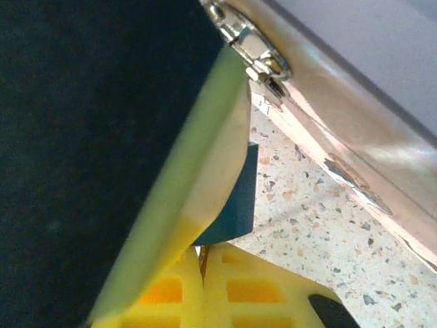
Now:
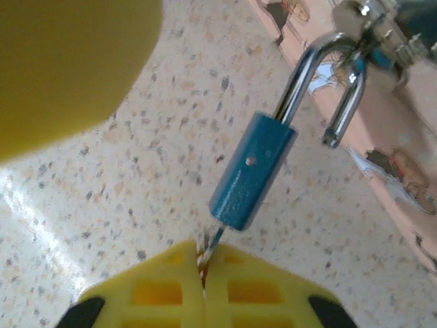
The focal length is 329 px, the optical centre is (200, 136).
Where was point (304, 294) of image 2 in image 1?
on the gripper
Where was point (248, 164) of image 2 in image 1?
moved
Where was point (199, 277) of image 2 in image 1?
on the gripper
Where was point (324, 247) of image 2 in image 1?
[360, 224]
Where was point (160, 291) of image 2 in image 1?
moved
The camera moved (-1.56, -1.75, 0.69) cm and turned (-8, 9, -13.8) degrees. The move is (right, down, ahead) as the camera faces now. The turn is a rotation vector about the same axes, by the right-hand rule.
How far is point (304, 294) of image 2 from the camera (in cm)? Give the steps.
In image 1: it moves with the camera, so can't triangulate
Depth by eye ≈ 6.2 cm
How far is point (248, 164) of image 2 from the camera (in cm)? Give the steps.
In image 1: it moved, so can't triangulate
Depth by eye ≈ 6.8 cm
